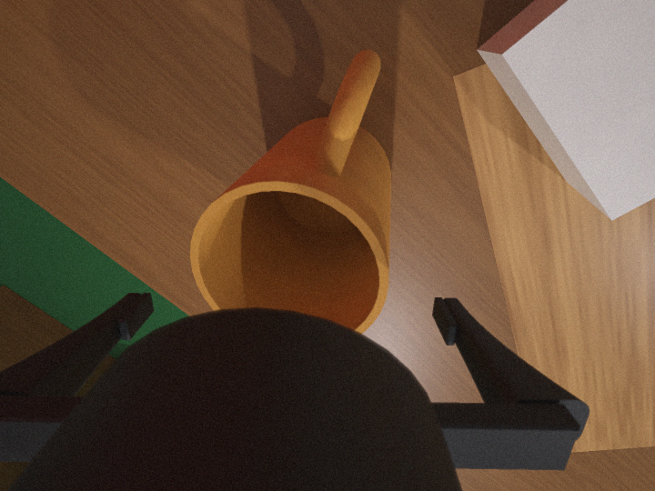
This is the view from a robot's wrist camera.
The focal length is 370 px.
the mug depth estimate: 0.218 meters
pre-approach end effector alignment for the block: right: 0.101 meters and up: 0.059 meters
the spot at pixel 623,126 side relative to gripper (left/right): right
